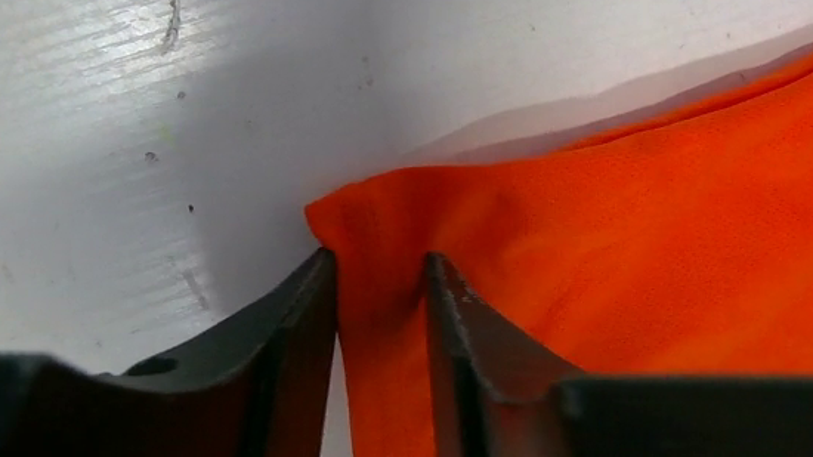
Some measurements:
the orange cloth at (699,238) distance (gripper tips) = 3.9 inches
